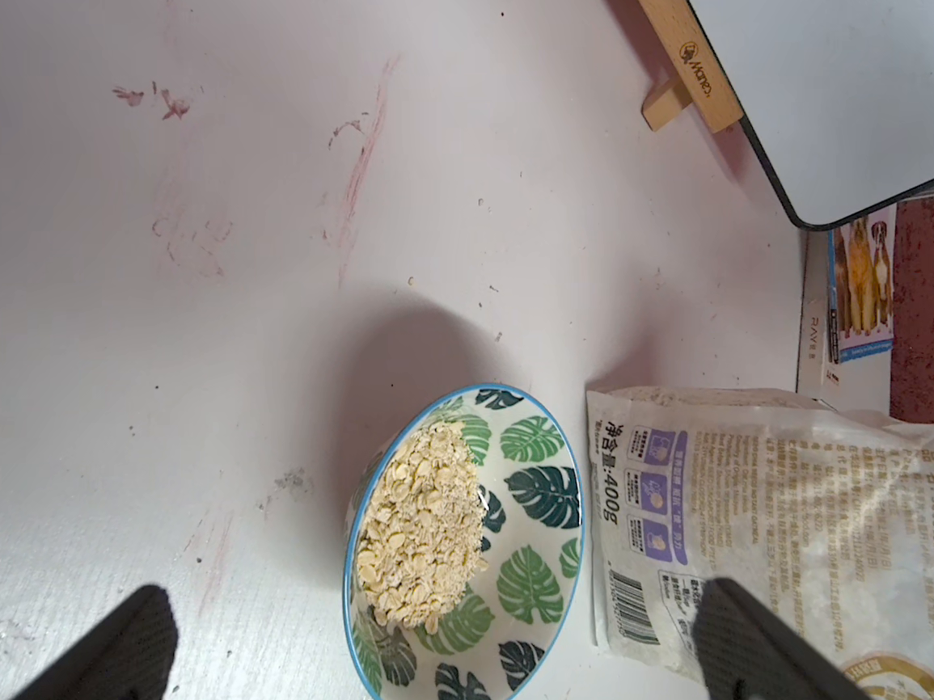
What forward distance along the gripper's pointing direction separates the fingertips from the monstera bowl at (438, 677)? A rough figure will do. Roughly 7 centimetres.
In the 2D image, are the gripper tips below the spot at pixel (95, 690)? No.
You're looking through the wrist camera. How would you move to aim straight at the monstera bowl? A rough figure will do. The move is 0 centimetres to the right and 14 centimetres down.
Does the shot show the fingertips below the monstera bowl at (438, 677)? No.
